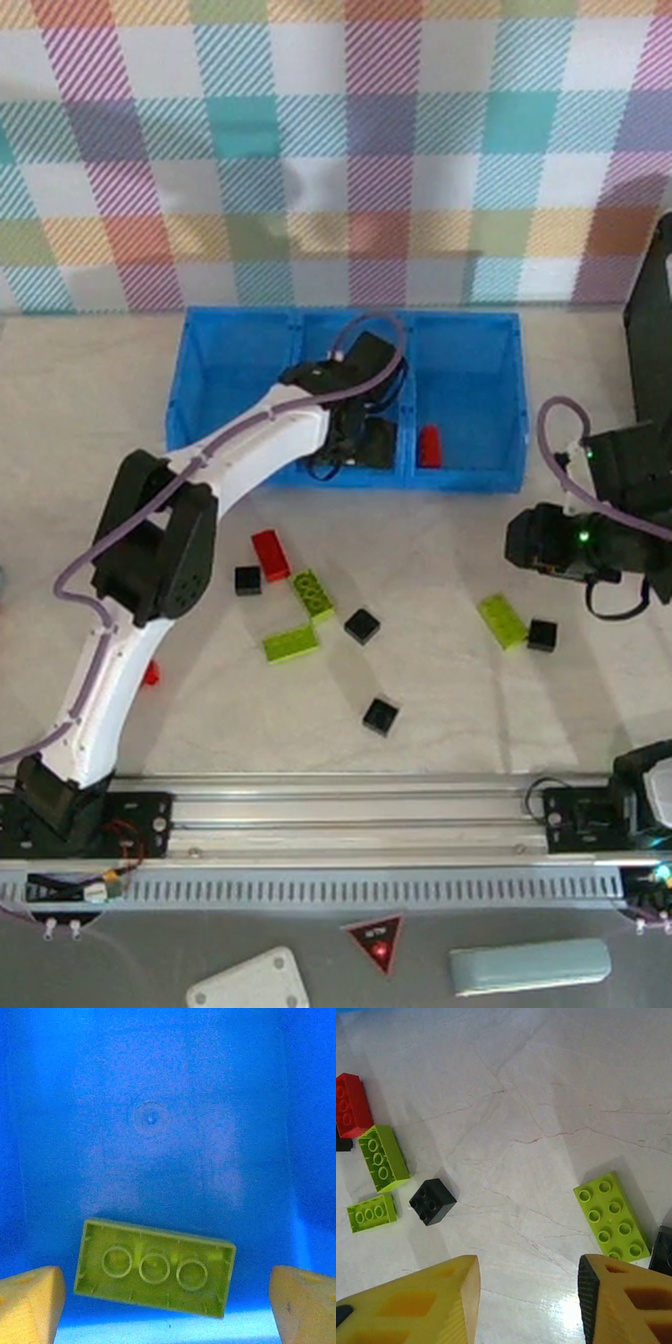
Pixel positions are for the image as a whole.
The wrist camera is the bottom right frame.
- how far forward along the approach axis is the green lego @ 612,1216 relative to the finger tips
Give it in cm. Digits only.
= 11.4
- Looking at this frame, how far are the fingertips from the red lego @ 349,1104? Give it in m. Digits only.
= 0.325
